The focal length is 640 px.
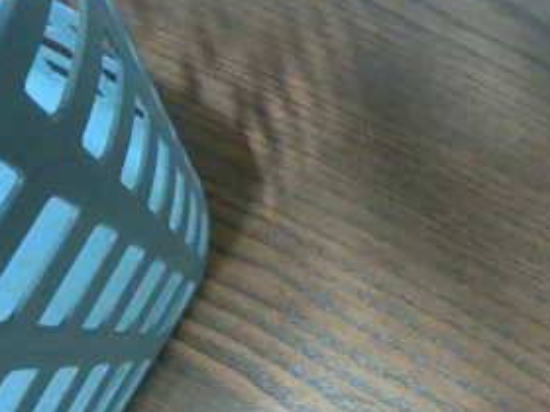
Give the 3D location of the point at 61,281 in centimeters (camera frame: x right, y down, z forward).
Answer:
(-4.3, 1.6, 14.3)

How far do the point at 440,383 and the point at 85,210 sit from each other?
0.597 feet

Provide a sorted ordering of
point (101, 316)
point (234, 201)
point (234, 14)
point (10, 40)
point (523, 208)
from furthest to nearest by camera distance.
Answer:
point (234, 14), point (234, 201), point (523, 208), point (101, 316), point (10, 40)

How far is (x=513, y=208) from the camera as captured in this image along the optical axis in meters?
0.278

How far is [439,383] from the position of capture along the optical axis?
26.4cm

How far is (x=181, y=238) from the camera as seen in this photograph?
0.211 metres

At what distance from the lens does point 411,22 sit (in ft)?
1.023

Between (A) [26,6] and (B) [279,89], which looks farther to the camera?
(B) [279,89]

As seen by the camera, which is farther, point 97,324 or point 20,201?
point 97,324

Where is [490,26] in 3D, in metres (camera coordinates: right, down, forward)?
(0.106, -0.089, 0.304)

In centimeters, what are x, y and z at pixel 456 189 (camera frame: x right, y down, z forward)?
(8.3, -0.8, 28.5)

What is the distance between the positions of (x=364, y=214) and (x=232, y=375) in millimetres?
91

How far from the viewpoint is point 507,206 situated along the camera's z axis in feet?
0.915

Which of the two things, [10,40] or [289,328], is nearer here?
[10,40]

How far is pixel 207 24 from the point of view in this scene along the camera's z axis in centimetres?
32.9

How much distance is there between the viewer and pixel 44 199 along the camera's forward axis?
0.400ft

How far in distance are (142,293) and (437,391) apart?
0.137 m

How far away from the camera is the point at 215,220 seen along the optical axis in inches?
11.85

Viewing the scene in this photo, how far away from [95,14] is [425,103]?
0.203 metres

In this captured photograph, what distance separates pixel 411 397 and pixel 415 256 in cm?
6.2

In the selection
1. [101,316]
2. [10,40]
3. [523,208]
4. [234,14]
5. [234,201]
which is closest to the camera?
[10,40]

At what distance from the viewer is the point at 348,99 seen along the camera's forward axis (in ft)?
1.005

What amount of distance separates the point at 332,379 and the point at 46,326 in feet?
0.506
